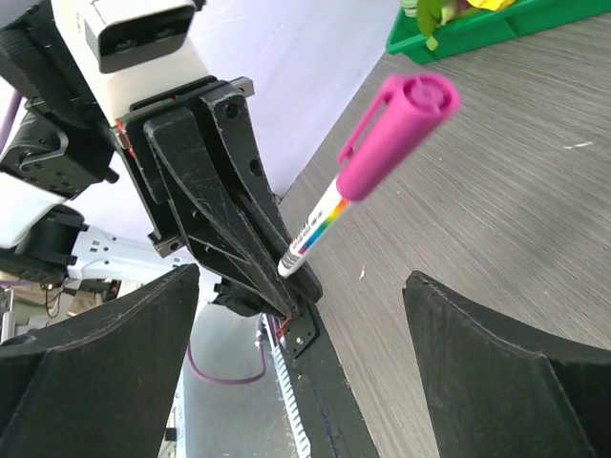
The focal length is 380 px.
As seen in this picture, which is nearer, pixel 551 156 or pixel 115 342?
pixel 115 342

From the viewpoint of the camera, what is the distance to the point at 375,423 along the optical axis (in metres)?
0.432

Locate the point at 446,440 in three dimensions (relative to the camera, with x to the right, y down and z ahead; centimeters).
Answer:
(3.9, 5.9, 10.3)

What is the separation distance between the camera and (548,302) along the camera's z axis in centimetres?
33.0

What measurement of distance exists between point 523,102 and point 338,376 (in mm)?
405

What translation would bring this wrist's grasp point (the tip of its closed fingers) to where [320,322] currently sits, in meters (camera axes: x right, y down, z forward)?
(0.023, 0.126, 0.420)

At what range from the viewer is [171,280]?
0.396 ft

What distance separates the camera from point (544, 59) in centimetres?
41.2

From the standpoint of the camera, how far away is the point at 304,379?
1.811ft

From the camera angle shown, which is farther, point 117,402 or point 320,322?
point 320,322

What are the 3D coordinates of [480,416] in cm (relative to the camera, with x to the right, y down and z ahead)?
(3.9, 4.2, 8.3)

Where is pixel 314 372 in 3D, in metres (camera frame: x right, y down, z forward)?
(0.011, 0.209, 0.540)

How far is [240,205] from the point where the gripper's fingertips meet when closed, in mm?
70

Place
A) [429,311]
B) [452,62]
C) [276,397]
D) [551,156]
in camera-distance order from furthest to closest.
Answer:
[276,397] → [452,62] → [551,156] → [429,311]

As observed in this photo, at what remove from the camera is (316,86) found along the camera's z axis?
740mm

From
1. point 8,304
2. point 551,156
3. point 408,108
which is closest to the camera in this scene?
point 408,108

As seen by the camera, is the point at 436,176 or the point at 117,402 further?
the point at 436,176

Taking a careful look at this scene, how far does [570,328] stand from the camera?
12.24 inches

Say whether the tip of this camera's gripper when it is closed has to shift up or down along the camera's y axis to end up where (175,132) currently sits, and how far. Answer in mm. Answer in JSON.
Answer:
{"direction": "up", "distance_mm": 63}

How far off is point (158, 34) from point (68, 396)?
14.6cm

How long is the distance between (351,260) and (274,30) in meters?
0.433

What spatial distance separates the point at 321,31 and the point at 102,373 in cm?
72.1

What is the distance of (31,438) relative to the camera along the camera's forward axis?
63 millimetres

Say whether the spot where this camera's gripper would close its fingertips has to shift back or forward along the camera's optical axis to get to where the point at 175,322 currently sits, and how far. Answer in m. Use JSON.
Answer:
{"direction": "back", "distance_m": 0.028}

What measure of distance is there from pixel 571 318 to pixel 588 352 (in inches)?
12.16

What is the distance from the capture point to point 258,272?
0.661ft

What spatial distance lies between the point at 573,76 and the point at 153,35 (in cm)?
41.3
